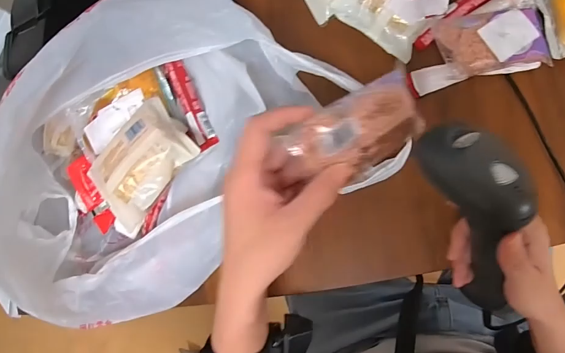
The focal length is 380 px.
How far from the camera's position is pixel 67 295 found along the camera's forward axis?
38.9 cm

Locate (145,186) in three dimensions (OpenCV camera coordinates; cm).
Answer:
(-15.2, 0.8, 39.9)

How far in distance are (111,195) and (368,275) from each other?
288 millimetres

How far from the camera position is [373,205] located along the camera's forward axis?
0.36 m

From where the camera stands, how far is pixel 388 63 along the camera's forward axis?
38.2 centimetres

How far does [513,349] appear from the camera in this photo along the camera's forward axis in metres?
0.31

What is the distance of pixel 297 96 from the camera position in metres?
0.40

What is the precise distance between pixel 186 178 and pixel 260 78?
14.1 centimetres

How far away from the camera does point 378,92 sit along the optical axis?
275 mm

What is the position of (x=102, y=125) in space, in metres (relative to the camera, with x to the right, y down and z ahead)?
(-0.221, -0.064, 0.418)

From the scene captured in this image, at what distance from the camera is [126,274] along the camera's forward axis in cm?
41.7

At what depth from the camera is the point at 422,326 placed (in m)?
0.43

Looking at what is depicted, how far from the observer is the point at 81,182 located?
1.442ft

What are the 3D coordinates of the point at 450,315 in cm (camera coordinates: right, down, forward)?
(21.1, 17.7, 42.1)
